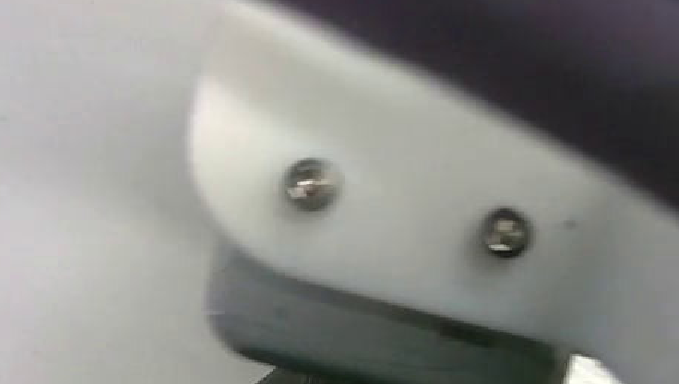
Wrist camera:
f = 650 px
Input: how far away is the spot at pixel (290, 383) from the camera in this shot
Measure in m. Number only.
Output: 0.102
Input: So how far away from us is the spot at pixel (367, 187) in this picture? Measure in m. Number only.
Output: 0.064
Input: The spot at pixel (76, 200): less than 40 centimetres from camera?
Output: yes
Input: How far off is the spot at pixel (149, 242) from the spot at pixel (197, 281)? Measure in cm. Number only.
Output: 2.4
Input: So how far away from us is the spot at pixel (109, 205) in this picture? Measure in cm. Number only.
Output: 25.2
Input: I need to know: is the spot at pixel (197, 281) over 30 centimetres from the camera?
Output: no
